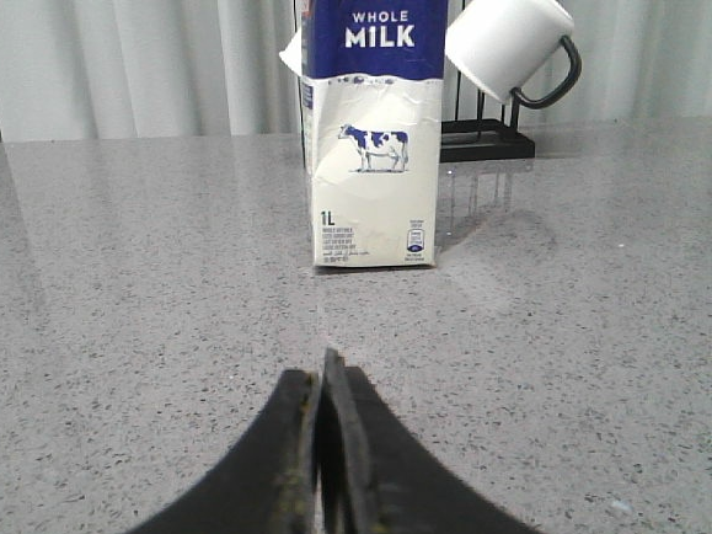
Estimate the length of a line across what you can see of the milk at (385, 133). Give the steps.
Actual size ≈ 7.3 cm
Endpoints: (305, 133), (439, 133)
Size in the image = 439 - 305 = 134 px
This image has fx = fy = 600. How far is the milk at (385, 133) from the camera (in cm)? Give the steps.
Distance = focal length × actual size / size in the image = 600 × 7.3 / 134 = 32.7 cm
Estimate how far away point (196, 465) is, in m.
0.219
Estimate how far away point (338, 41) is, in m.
0.310
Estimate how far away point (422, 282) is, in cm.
34.8
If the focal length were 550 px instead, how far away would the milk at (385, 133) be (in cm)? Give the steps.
Distance = focal length × actual size / size in the image = 550 × 7.3 / 134 = 30.0 cm
